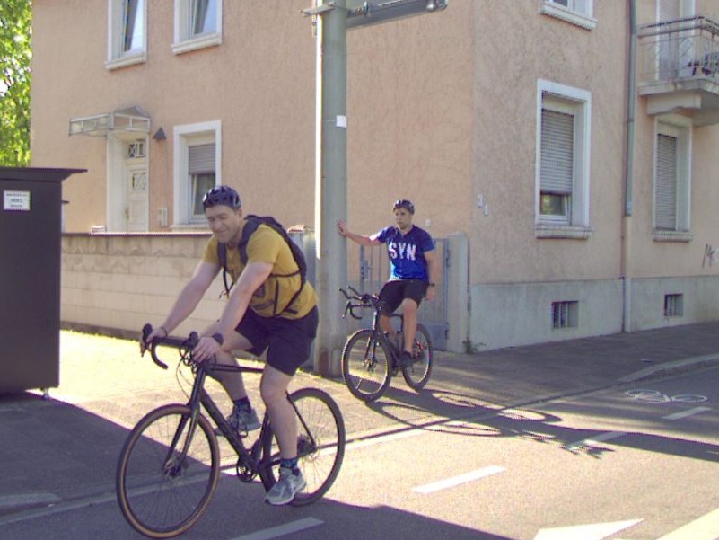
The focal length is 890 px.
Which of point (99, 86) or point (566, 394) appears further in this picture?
point (99, 86)

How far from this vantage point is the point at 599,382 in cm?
1102

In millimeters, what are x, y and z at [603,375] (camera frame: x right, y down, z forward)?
(2799, 1193, 11427)

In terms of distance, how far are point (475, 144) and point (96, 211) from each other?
8.97m

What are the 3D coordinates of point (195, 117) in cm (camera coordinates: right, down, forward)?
(-302, -271, 1615)

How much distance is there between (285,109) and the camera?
1476 cm

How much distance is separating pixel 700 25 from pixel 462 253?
8.91 meters

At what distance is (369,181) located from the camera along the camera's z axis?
13.7 meters

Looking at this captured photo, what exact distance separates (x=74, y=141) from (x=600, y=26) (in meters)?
10.5

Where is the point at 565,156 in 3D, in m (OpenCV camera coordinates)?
(3.15, -1.74, 15.00)

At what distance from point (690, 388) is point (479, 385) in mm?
2387

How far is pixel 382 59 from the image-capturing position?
44.3ft

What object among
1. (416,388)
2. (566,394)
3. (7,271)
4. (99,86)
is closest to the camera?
(7,271)

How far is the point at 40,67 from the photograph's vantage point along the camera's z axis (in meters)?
19.5

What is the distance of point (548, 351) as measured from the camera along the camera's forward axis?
12786 millimetres

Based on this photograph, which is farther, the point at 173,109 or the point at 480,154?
the point at 173,109

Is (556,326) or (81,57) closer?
(556,326)

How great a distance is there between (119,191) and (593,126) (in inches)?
356

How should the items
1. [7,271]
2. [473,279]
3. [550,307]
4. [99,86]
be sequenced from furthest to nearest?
1. [99,86]
2. [550,307]
3. [473,279]
4. [7,271]

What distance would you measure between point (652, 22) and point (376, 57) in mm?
5813

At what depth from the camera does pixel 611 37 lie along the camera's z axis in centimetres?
1566

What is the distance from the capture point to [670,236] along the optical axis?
58.3 ft

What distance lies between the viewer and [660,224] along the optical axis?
1730cm
